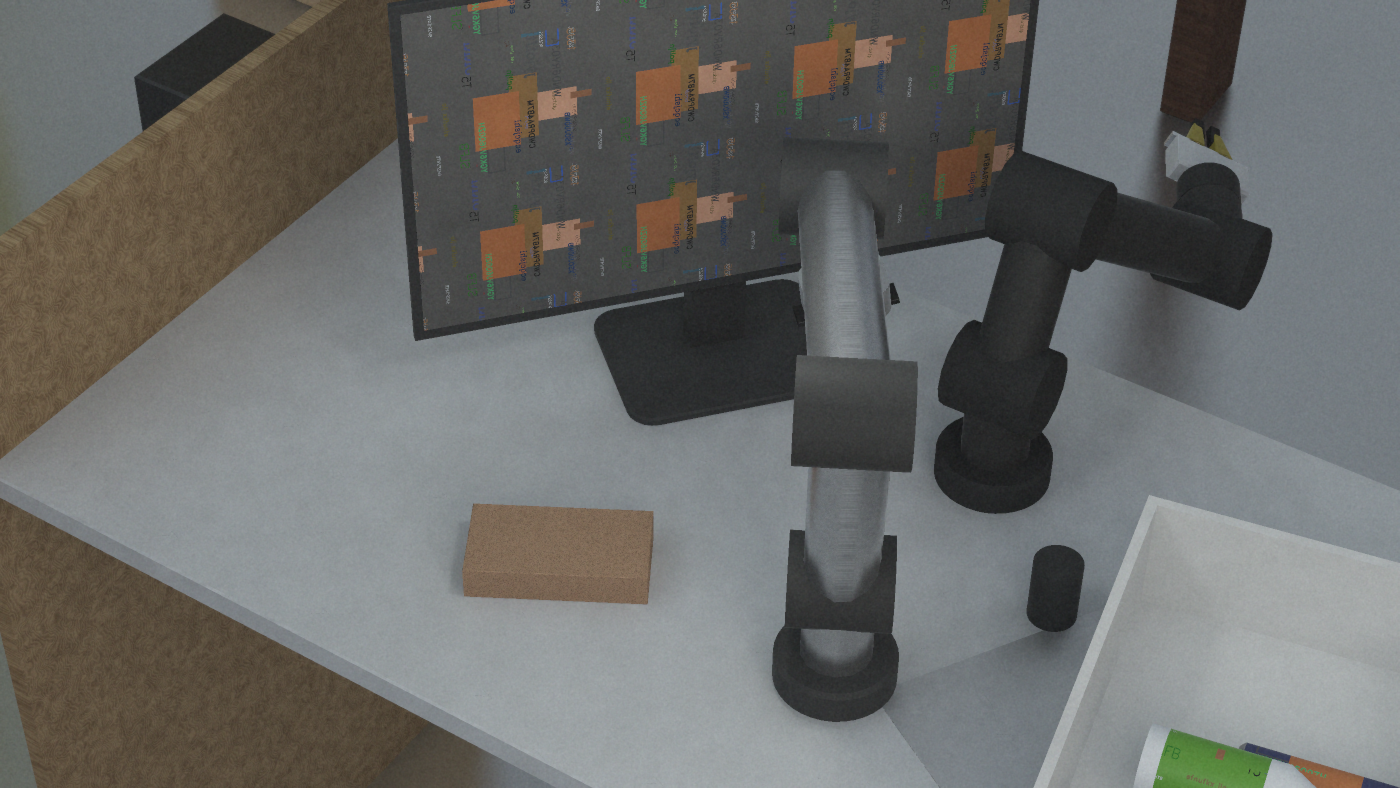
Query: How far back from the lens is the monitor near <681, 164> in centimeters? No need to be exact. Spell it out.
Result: Two hundred forty-four centimetres
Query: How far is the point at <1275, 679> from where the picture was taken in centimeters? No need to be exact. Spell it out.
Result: Two hundred thirty centimetres
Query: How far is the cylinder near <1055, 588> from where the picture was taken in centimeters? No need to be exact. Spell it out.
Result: Two hundred thirty-one centimetres
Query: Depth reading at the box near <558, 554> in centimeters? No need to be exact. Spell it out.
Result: Two hundred thirty-six centimetres
